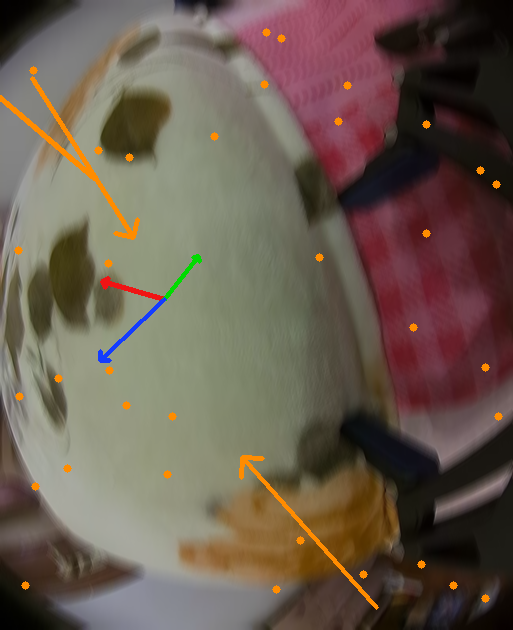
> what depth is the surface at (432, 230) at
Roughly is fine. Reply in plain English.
About 8 centimetres from the camera.
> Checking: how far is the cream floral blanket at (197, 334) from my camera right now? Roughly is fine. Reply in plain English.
8 centimetres from the camera.
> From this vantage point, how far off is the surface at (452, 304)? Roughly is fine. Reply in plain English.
It's about 8 centimetres away.
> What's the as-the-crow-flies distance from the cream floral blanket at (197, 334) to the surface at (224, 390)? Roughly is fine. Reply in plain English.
2 centimetres or so.
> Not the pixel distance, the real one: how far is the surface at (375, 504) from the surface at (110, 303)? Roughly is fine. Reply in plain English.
I get 17 centimetres.
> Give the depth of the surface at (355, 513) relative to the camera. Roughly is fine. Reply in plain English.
Roughly 9 centimetres.
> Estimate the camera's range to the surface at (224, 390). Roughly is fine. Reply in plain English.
Around 8 centimetres.
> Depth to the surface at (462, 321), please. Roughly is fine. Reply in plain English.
Looks like 8 centimetres.
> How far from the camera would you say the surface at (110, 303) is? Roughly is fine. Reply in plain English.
I'd estimate 8 centimetres.
